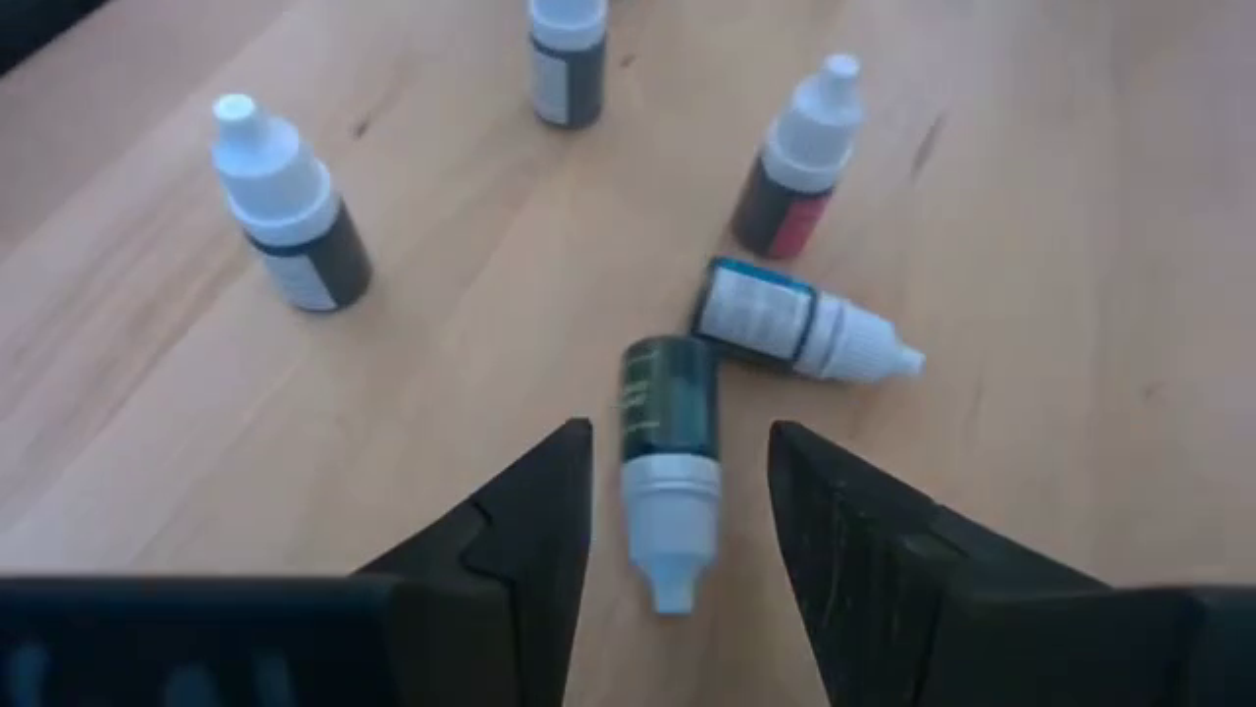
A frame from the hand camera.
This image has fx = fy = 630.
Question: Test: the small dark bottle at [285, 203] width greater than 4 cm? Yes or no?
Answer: No.

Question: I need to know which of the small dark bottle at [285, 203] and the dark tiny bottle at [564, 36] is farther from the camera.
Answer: The dark tiny bottle.

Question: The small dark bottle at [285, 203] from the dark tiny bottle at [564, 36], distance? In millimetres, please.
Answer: About 73 mm.

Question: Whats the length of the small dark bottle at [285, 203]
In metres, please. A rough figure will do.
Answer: About 0.04 m.

